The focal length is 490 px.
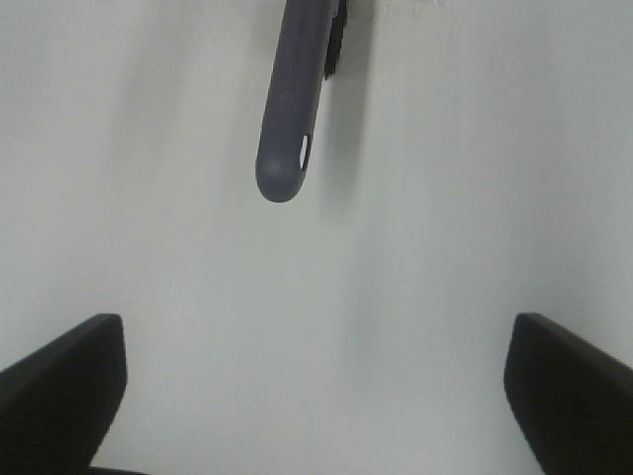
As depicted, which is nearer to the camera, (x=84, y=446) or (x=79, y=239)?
(x=84, y=446)

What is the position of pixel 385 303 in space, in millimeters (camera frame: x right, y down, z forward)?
(53, 64, 380)

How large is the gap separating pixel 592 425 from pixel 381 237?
1.003 feet

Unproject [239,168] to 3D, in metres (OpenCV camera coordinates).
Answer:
(-0.062, -0.042, 0.400)

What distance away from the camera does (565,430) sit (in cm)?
9.3

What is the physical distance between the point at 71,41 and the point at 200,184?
0.547 feet

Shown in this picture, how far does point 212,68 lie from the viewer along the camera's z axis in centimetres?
41.7

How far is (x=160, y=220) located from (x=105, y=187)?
5.2 cm

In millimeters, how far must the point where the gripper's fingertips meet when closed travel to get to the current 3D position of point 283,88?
185

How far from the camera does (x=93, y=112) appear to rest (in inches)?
16.03

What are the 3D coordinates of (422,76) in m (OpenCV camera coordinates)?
(0.089, -0.121, 0.417)

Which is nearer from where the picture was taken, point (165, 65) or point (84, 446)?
point (84, 446)

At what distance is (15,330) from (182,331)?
12.4cm

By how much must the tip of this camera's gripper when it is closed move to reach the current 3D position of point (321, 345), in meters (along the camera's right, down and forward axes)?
(0.004, 0.063, 0.253)

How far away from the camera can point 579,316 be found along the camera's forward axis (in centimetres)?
38.0

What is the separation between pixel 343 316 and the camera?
0.378m

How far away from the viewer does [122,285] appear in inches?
15.00

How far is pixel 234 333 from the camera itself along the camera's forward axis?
1.230 ft

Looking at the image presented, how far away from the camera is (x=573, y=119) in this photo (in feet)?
1.345

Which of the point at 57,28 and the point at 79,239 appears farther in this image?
the point at 57,28

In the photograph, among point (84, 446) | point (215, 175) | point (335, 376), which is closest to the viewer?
point (84, 446)

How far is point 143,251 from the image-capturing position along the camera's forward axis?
1.266 feet

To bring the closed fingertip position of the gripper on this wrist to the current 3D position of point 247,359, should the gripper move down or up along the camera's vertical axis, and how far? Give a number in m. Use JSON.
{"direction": "down", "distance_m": 0.073}

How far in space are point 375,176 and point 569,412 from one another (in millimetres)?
316

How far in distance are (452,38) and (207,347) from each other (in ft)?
1.062

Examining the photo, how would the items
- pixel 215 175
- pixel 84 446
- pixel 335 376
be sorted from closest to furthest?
pixel 84 446, pixel 335 376, pixel 215 175

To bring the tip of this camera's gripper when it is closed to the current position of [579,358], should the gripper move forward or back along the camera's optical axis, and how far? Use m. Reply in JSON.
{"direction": "back", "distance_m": 0.025}
